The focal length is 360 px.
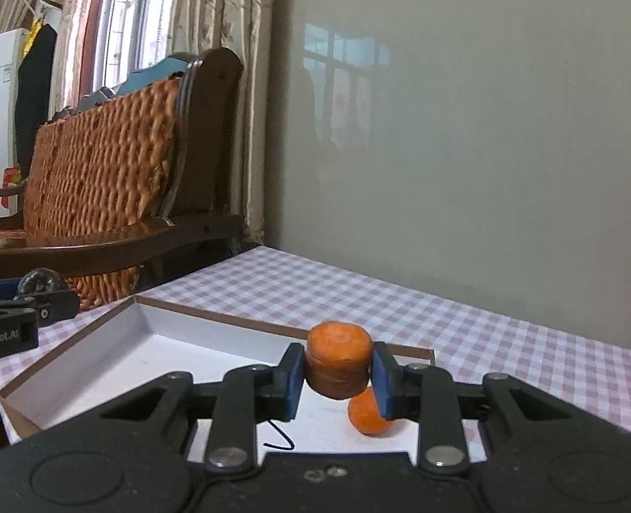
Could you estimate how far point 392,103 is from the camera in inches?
21.77

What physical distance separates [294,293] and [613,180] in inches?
19.00

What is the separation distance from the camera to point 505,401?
0.235 ft

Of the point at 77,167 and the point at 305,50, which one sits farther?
the point at 77,167

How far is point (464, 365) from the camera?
1.188ft

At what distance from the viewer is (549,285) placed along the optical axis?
1.505 ft

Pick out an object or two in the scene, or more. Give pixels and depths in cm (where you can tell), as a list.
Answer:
- checked tablecloth [520, 353]: 37.7 cm
- small orange fruit [369, 413]
- thick orange carrot chunk [338, 363]: 12.5 cm

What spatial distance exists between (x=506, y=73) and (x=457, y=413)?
52.6 centimetres

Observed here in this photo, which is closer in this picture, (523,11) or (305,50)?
(523,11)

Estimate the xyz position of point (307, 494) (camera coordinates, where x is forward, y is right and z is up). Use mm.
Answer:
(48, -2, -36)

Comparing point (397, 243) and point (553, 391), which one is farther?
point (397, 243)

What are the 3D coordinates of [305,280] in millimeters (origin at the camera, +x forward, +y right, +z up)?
(573, -16, -38)

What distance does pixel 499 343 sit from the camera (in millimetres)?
401

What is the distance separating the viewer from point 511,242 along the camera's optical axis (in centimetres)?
48.5

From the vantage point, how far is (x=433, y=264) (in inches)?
22.50

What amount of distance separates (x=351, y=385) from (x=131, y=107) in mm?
843

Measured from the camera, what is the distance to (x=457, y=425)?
6.5 cm

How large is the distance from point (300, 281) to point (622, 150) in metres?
0.517
